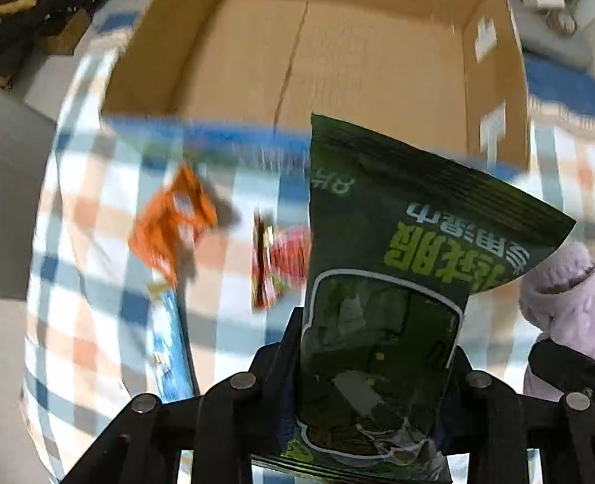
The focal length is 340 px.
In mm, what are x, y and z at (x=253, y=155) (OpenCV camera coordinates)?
(-36, -68, 262)

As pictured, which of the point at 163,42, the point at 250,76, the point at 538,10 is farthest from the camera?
the point at 538,10

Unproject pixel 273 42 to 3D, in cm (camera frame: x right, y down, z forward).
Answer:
(-3.4, -21.7, 32.7)

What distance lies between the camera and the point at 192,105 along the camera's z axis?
12.46 inches

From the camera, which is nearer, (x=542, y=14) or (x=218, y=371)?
(x=218, y=371)

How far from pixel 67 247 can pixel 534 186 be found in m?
0.509

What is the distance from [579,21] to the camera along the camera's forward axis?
687 millimetres

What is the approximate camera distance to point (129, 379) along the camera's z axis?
27.6 centimetres

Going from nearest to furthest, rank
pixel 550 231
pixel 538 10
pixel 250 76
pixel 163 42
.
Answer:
1. pixel 550 231
2. pixel 163 42
3. pixel 250 76
4. pixel 538 10

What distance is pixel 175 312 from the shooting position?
0.279 metres

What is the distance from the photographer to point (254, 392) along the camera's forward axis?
78mm

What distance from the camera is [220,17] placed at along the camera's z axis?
1.092 ft

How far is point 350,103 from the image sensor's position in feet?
1.036

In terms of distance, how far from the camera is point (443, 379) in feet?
0.249

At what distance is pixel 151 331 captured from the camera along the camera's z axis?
0.284m

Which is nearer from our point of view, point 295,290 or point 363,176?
point 363,176

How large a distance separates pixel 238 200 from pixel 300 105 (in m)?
0.111

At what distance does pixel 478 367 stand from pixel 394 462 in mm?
258

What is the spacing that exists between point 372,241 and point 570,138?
1.377ft

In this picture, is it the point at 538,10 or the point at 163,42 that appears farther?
the point at 538,10

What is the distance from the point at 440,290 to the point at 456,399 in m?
0.030

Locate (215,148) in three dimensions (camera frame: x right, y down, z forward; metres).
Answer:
(-0.067, -0.073, 0.259)

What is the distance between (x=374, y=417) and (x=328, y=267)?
4.2cm
